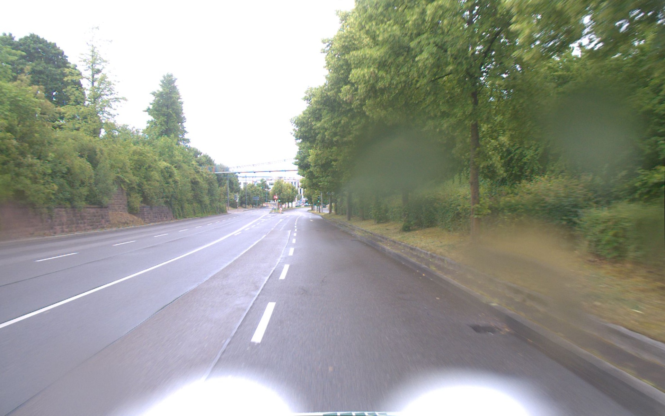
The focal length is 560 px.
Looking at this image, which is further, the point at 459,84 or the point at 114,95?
the point at 114,95

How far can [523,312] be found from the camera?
752cm

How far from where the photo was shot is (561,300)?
7206 millimetres

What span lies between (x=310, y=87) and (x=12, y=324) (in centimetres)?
1896

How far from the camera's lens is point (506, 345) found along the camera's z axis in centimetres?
643

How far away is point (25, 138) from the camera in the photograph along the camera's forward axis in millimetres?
26260

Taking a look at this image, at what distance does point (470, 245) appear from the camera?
14285 millimetres

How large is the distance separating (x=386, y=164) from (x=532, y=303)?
13.7m

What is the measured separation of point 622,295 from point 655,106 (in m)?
9.14

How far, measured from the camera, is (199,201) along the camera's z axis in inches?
2668

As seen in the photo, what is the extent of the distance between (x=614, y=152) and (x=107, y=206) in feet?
87.5

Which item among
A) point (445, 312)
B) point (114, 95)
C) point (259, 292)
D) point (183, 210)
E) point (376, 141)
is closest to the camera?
point (445, 312)

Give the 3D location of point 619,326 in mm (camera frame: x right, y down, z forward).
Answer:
(2884, 1185, 5720)

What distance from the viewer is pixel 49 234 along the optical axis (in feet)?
78.2

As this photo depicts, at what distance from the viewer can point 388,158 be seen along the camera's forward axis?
21541 millimetres

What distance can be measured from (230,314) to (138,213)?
34.7 metres

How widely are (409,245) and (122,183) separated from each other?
27.0 meters

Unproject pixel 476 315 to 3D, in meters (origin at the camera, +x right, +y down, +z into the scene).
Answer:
(1.98, 1.51, 8.01)

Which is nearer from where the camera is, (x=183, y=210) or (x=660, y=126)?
(x=660, y=126)

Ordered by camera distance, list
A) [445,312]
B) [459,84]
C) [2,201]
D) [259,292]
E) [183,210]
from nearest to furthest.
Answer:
[445,312]
[259,292]
[459,84]
[2,201]
[183,210]

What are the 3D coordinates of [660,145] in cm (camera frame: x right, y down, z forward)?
(790, -137, 1368)

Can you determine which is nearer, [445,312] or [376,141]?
[445,312]

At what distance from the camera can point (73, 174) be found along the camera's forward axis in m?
28.8
